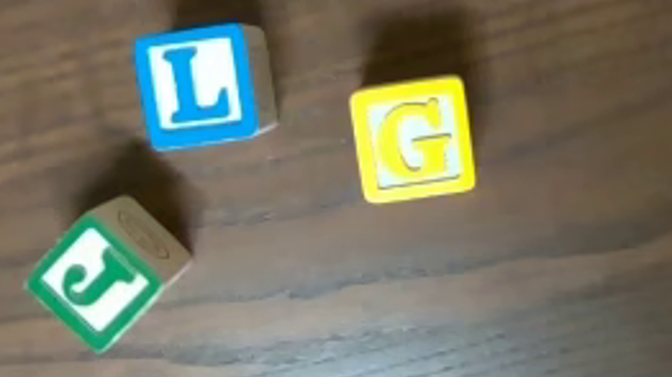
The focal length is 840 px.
measured depth of the yellow block at pixel (414, 139) (centimetres) ... 21.9
the yellow block at pixel (414, 139) measured width (centimetres) ... 3.0
